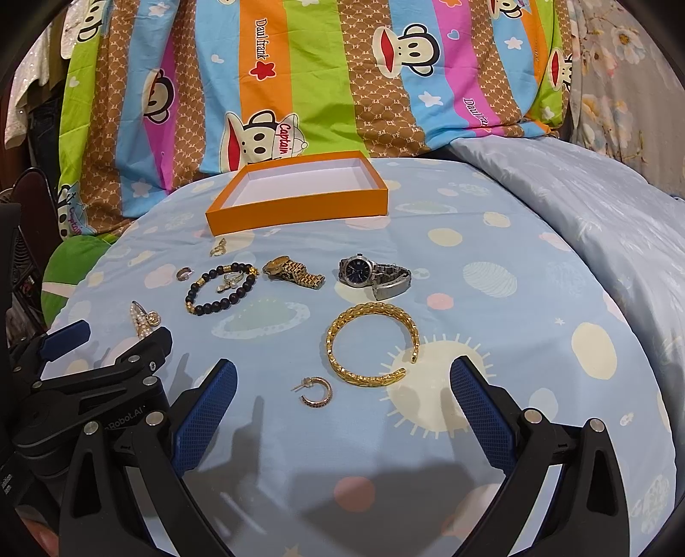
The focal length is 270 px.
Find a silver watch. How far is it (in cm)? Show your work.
Position in the image: (358, 271)
Edges: (339, 267), (406, 289)
Apparent size = √((406 − 339)² + (289 − 267)²) = 71 px
Physical size ≈ 5.4 cm
Distance from the camera = focal length × physical size ÷ apparent size = 270 × 5.4 ÷ 71 = 20.5 cm
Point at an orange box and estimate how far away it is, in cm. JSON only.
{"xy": [308, 188], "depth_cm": 37.1}
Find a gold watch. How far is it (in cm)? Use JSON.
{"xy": [281, 268], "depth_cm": 21.1}
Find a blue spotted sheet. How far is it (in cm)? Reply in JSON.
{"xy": [386, 471], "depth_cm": 10.5}
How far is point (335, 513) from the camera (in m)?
0.090
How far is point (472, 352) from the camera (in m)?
0.149
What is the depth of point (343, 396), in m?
0.138
